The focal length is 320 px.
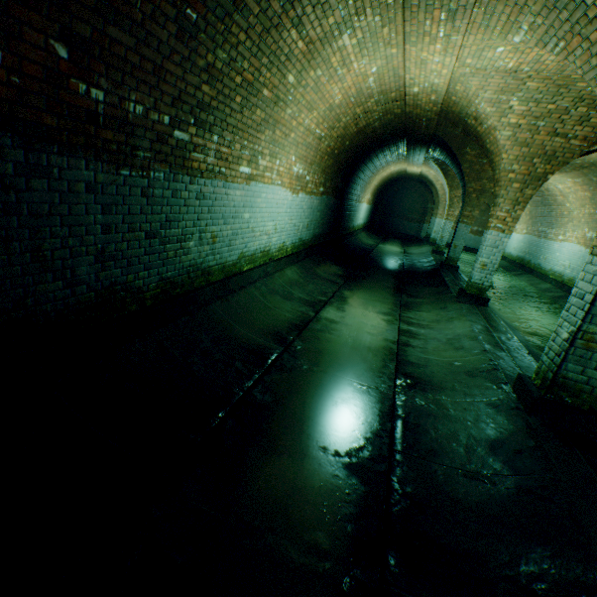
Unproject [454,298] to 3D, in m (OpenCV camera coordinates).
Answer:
(4.03, 0.01, 8.31)

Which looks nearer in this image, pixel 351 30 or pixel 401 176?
pixel 351 30

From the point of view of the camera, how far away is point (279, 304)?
623cm

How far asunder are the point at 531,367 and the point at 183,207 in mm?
5549

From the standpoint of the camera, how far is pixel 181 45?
301 cm

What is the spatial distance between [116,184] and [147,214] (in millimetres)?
499

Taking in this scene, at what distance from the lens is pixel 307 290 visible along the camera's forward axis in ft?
25.0

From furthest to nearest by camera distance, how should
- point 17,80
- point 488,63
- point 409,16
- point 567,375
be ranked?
point 488,63 > point 409,16 > point 567,375 > point 17,80

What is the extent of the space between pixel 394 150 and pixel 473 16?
10149 millimetres

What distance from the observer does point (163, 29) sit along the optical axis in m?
2.76

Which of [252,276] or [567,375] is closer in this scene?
[567,375]

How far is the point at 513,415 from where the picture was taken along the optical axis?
3.61 m

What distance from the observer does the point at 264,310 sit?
573 centimetres

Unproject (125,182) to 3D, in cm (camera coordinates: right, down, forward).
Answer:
(-168, -112, 304)

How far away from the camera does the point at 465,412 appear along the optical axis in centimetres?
387

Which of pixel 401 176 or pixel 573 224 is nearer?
pixel 573 224

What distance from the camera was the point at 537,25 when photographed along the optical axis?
3.66 m

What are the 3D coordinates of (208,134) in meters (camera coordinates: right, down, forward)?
(-1.13, -2.06, 3.95)

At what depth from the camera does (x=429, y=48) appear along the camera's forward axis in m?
4.89

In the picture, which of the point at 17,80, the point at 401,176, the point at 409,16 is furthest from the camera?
the point at 401,176

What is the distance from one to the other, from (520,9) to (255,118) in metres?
3.39

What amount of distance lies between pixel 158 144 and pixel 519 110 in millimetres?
6631

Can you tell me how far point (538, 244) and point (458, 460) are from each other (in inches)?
726
